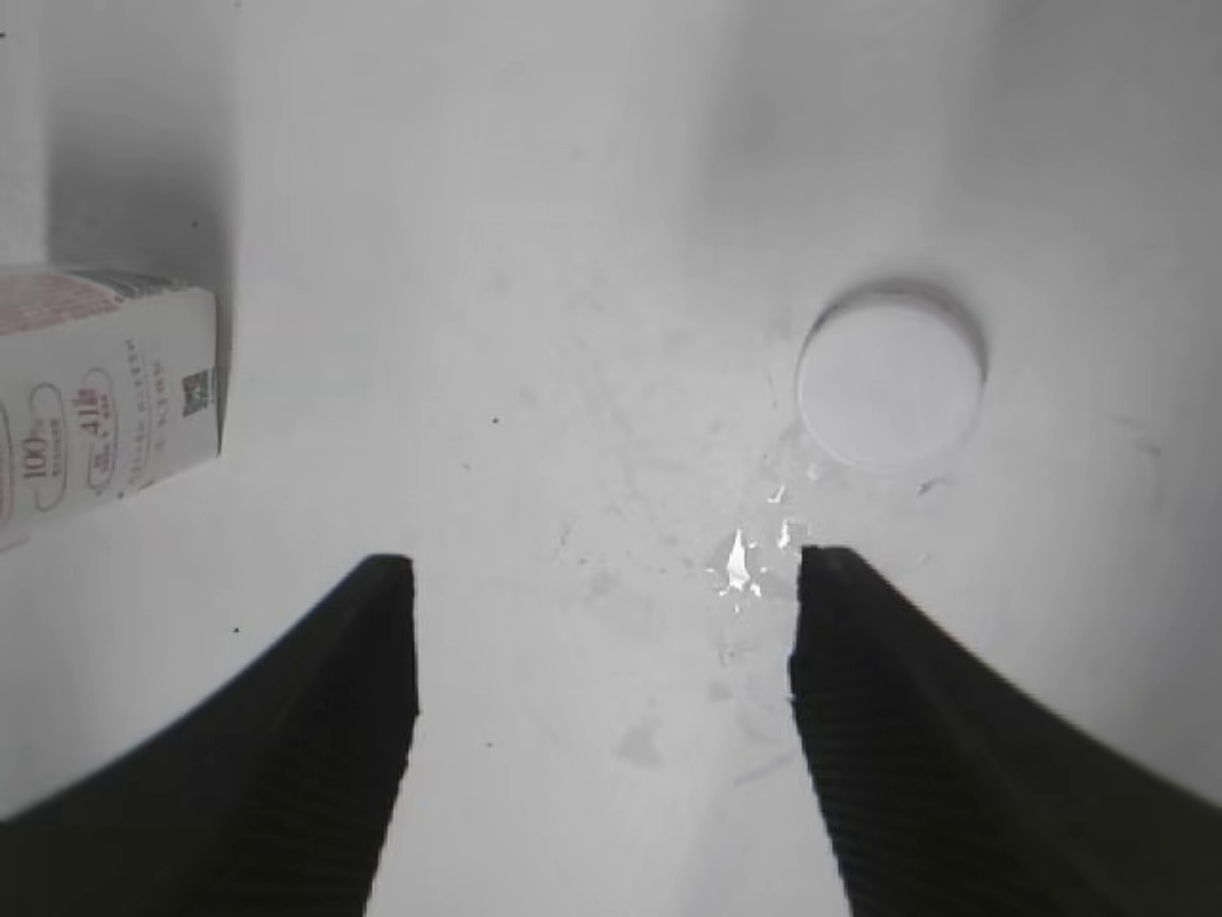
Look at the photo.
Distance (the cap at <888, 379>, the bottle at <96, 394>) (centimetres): 18.2
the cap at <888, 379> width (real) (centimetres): 4.0
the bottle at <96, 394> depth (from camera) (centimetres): 22.0
